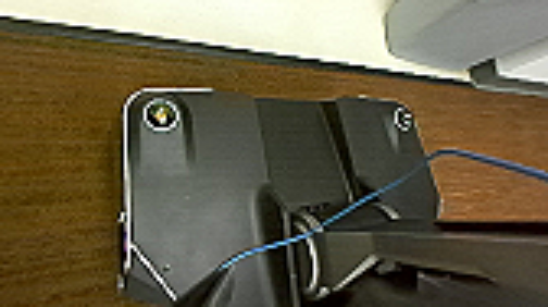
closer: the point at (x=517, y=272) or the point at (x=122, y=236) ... the point at (x=517, y=272)
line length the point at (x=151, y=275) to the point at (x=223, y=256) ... 4.0 inches
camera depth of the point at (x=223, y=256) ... 17.7 inches
